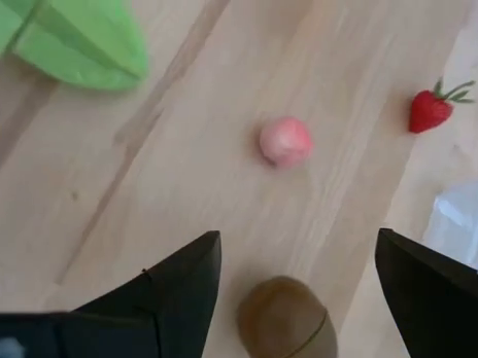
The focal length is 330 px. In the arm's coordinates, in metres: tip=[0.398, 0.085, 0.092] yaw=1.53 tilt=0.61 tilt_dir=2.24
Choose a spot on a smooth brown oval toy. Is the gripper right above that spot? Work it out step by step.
Smooth brown oval toy: at (287, 334)
Going straight down, the gripper lands at: (202, 222)
Error right in the image: about 0.035 m
Error up in the image: about -0.059 m
Image right, in the arm's axes = (cos(yaw), sin(yaw)) = (cos(1.53), sin(1.53)) = (0.041, 0.999)
Image up, in the arm's axes = (-sin(yaw), cos(yaw)) = (-0.999, 0.041)
Move = error right * image right + error up * image up = 0.035 * (0.041, 0.999) + (-0.059) * (-0.999, 0.041) = (0.060, 0.033) m
Target = tip + move = (0.398, 0.085) + (0.060, 0.033) = (0.458, 0.118) m
Length of the move = sqrt(0.060^2 + 0.033^2) = 0.068 m
Lined up (within 0.02 m)? 0.068 >= 0.02, so no
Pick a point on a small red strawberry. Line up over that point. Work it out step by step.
Small red strawberry: at (432, 109)
Going straight down, the gripper lands at: (202, 222)
Error right in the image: about 0.176 m
Error up in the image: about 0.084 m
Image right, in the arm's axes = (cos(yaw), sin(yaw)) = (cos(1.53), sin(1.53)) = (0.041, 0.999)
Image up, in the arm's axes = (-sin(yaw), cos(yaw)) = (-0.999, 0.041)
Move = error right * image right + error up * image up = 0.176 * (0.041, 0.999) + 0.084 * (-0.999, 0.041) = (-0.077, 0.179) m
Target = tip + move = (0.398, 0.085) + (-0.077, 0.179) = (0.321, 0.264) m
Length of the move = sqrt((-0.077)^2 + 0.179^2) = 0.195 m
Already lined up (within 0.02 m)? 0.195 >= 0.02, so no
